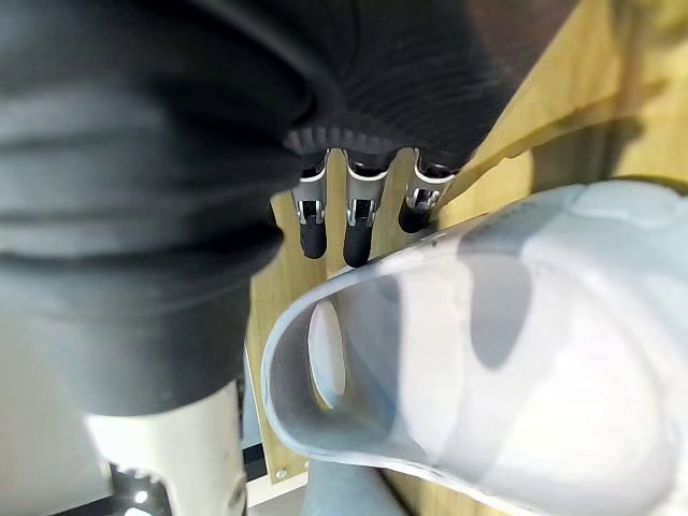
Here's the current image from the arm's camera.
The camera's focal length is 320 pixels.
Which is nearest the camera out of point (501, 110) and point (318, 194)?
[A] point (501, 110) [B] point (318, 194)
A
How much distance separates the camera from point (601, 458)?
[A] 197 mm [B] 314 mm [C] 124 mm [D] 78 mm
D
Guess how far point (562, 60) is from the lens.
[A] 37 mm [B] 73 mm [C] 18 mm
B
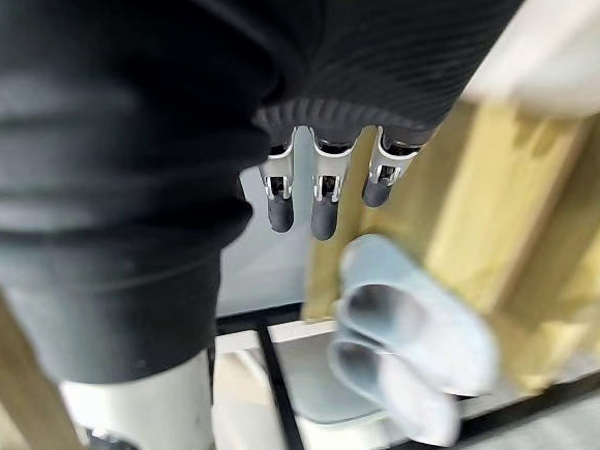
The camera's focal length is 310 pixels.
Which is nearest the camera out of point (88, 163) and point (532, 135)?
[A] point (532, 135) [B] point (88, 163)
B
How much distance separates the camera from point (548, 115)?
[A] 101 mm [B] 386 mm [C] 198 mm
C
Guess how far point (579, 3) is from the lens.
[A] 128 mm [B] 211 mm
A
